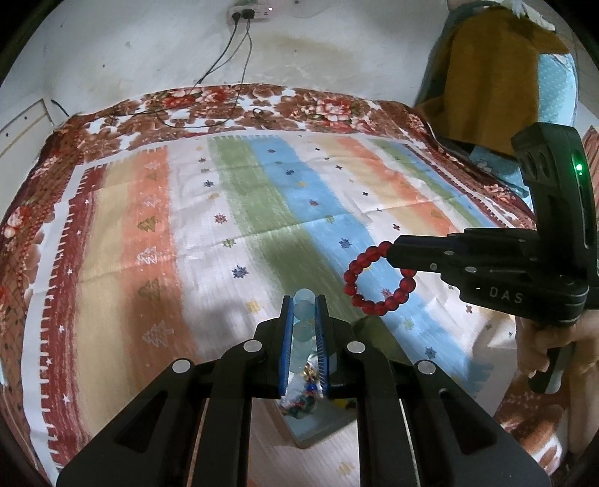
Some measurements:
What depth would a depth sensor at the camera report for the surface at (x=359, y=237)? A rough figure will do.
It's roughly 42 cm from the lens.
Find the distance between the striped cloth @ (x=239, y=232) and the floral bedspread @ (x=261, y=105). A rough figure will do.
71 cm
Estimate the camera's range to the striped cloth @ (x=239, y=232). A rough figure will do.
About 37 cm from the camera.
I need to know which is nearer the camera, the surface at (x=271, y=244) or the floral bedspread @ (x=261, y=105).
Closer: the surface at (x=271, y=244)
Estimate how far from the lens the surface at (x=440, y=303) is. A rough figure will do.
The camera is 34 cm from the surface at (x=440, y=303).
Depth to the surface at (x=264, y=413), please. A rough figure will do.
20 cm.
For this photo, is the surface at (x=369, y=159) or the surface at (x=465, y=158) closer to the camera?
The nearer one is the surface at (x=369, y=159).
